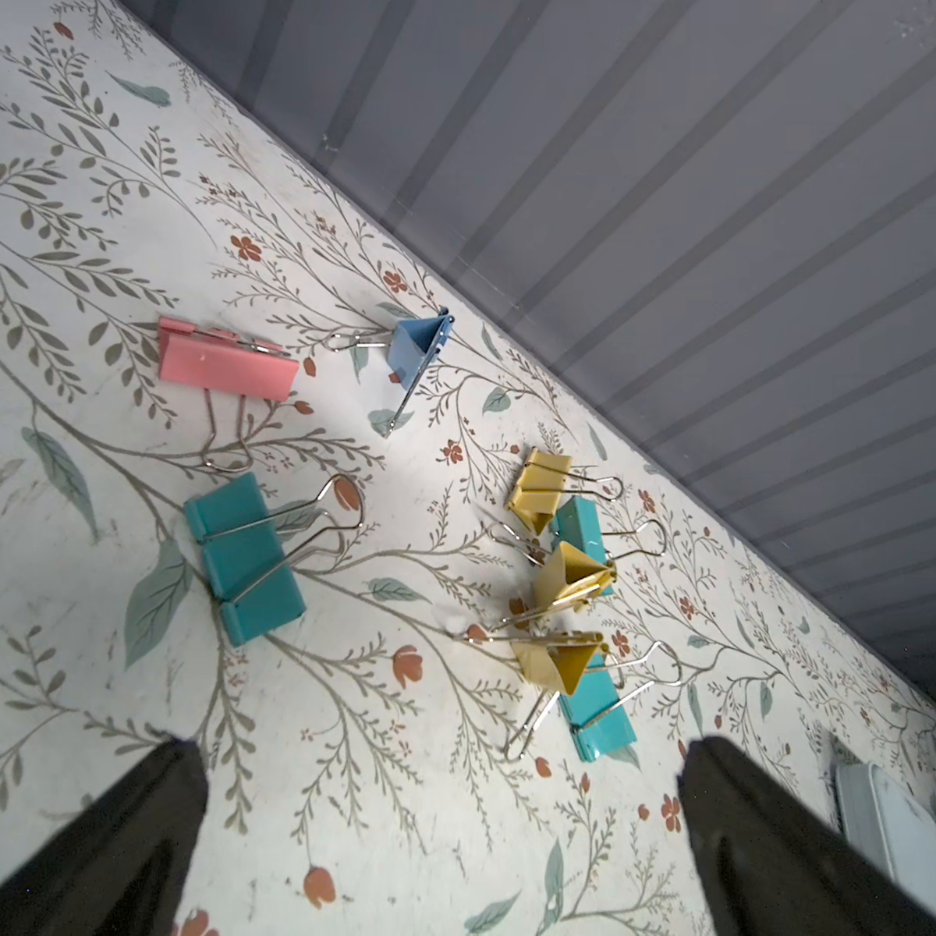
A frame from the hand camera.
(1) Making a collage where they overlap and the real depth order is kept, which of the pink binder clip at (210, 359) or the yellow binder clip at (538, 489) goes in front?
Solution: the pink binder clip
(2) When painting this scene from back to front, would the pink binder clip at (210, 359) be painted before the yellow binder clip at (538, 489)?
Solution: no
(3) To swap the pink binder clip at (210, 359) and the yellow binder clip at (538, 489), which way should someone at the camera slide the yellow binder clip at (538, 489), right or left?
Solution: left
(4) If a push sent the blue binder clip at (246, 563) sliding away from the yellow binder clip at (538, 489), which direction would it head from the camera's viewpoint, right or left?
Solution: left
